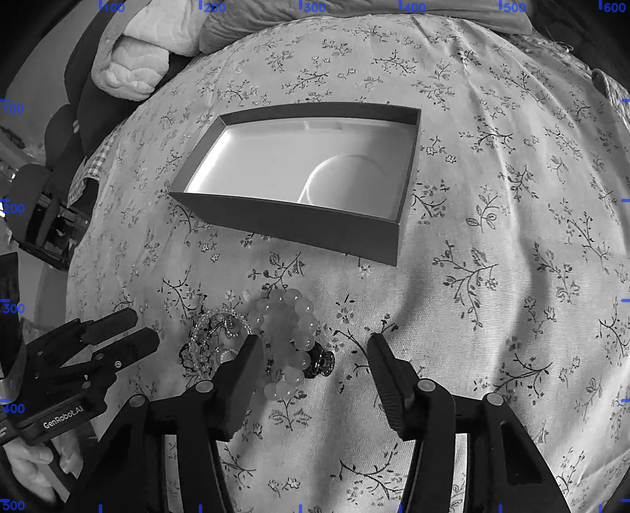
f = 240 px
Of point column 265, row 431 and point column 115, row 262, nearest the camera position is point column 265, row 431.
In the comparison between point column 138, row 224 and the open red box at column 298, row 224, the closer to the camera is the open red box at column 298, row 224.
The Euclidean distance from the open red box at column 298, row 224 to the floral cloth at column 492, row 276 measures 5.0 inches.
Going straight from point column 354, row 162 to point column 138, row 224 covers 10.9 inches.
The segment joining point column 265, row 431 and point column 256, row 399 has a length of 0.9 inches.
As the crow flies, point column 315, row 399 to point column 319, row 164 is 5.9 inches.
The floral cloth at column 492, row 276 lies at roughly 4.9 inches from the camera.
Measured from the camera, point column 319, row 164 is 5.8 inches away.
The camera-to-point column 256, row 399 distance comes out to 5.8 inches.
